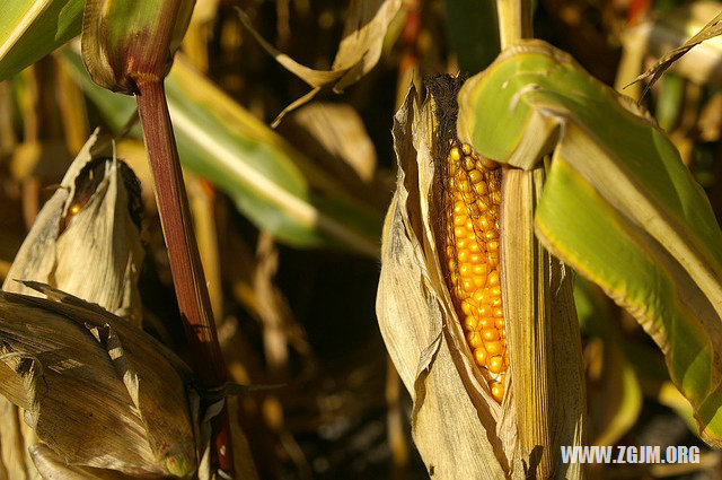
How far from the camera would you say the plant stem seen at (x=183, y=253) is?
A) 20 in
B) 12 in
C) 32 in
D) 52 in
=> A
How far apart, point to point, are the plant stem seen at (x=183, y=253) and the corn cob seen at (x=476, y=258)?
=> 5 in
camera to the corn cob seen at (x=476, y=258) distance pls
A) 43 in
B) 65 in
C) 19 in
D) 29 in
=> C
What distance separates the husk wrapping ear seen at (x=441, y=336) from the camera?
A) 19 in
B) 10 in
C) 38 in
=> A
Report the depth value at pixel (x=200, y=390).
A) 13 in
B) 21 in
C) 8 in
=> B
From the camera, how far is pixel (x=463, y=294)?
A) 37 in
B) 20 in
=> B
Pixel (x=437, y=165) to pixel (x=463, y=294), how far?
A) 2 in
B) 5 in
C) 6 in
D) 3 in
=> A
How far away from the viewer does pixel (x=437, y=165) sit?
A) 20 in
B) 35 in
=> A
